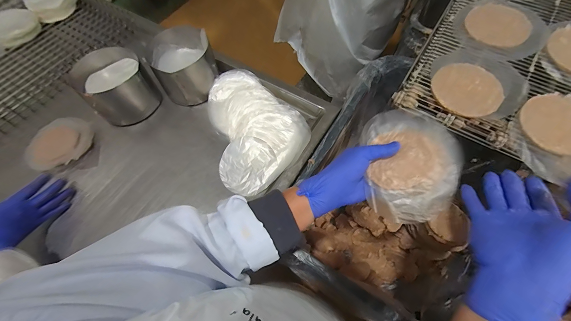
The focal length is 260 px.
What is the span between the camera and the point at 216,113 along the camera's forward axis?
1.894ft

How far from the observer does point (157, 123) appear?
1.974 feet

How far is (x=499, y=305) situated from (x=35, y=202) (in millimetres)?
688

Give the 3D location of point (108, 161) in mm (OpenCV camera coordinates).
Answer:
(-380, 2, 560)

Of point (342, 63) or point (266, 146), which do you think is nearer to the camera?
point (266, 146)

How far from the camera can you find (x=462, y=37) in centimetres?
39.1

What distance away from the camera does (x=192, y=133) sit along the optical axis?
57.7cm

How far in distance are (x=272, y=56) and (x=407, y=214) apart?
6.123ft

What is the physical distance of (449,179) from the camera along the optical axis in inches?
12.85

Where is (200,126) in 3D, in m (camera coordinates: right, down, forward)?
(-0.189, -0.076, 0.578)

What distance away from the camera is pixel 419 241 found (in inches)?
21.26

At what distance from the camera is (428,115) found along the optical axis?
0.355 m

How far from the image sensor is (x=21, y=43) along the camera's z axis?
2.362 feet

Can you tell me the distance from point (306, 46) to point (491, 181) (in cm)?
88.5

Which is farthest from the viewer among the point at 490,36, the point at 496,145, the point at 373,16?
the point at 373,16

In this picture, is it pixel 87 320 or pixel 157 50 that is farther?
pixel 157 50

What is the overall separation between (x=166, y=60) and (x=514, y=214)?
0.688 meters

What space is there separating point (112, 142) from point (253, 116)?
12.72 inches

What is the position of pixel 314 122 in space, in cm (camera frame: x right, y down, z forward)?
(6.6, -8.5, 58.5)

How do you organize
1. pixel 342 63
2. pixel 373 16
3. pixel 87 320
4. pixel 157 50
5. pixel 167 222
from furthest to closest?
pixel 342 63 > pixel 373 16 > pixel 157 50 > pixel 167 222 > pixel 87 320

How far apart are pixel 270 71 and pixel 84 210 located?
1.677 m

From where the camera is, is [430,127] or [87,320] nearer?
[87,320]

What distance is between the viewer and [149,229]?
0.274m
